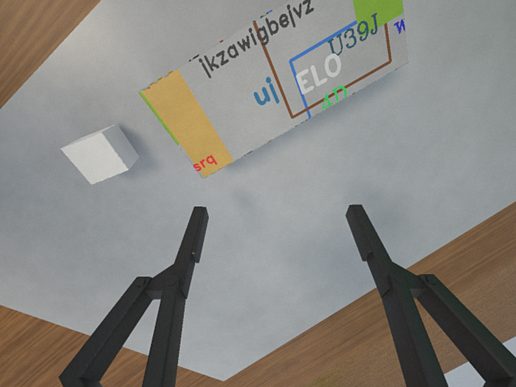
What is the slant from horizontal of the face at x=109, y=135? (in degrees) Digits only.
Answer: 89
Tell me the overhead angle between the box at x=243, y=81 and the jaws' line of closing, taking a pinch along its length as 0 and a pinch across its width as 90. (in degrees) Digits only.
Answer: 26
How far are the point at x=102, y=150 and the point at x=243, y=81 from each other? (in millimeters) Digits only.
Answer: 102
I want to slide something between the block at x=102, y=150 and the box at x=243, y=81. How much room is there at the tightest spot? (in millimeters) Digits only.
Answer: 39
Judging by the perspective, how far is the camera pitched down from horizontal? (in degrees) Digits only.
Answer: 59
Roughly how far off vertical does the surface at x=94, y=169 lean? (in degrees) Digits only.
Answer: 90
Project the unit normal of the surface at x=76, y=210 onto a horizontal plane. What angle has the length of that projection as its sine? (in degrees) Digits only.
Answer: 0
